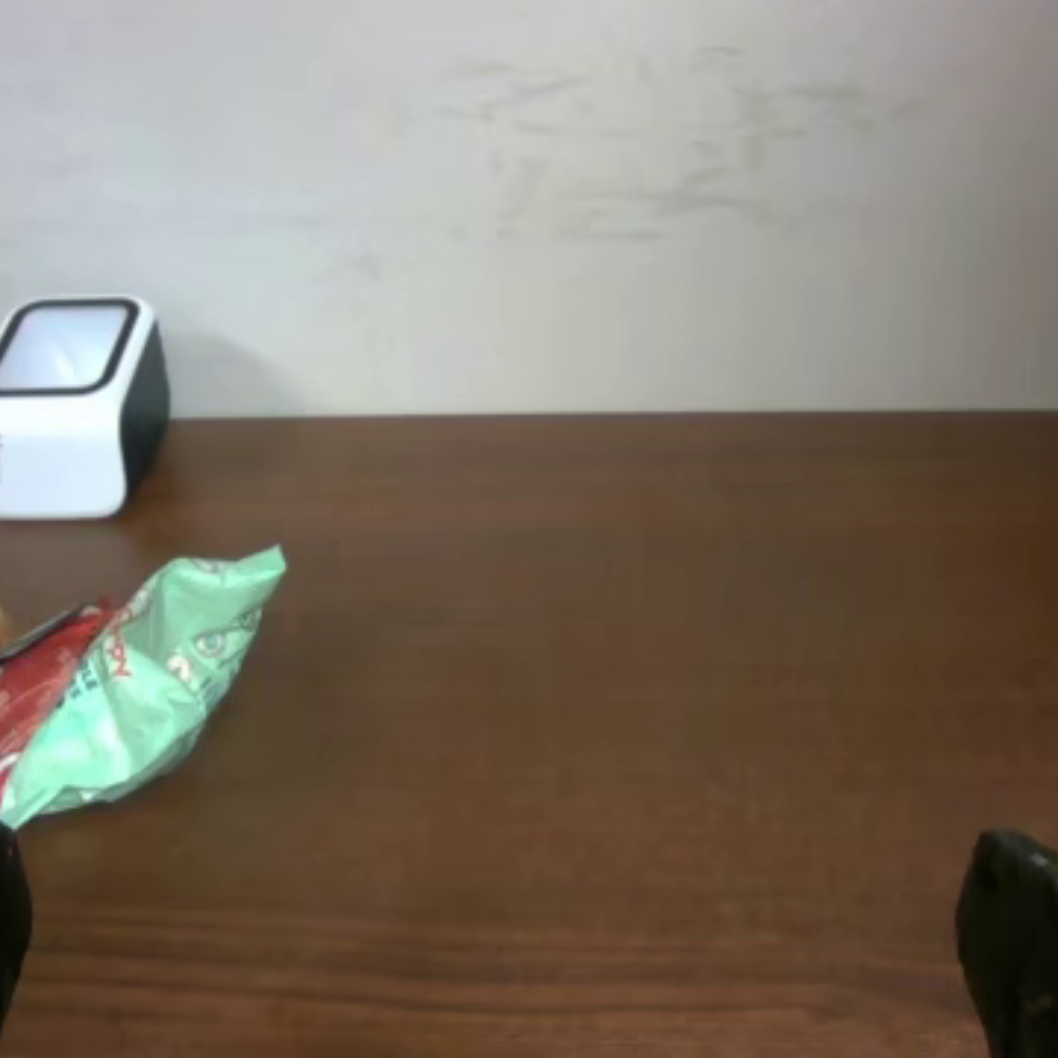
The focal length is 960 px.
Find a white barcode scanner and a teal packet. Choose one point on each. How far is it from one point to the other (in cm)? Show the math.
White barcode scanner: pixel (63, 415), depth: about 49.5 cm
Teal packet: pixel (160, 662), depth: about 33.3 cm
Offset in the image plane: about 15.0 cm
Depth offset = 49.5 - 33.3 = 16.2 cm
Total distance = sqrt(offset in the image plane^2 + depth offset^2) = sqrt(15.0^2 + 16.2^2) = 22.1 cm
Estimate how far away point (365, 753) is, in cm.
35.6
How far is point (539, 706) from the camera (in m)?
0.376
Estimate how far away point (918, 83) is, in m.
0.534
